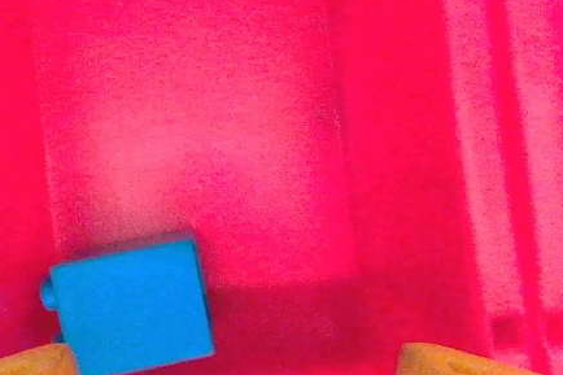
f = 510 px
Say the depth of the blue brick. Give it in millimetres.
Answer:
134 mm.
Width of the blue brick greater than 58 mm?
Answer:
No.
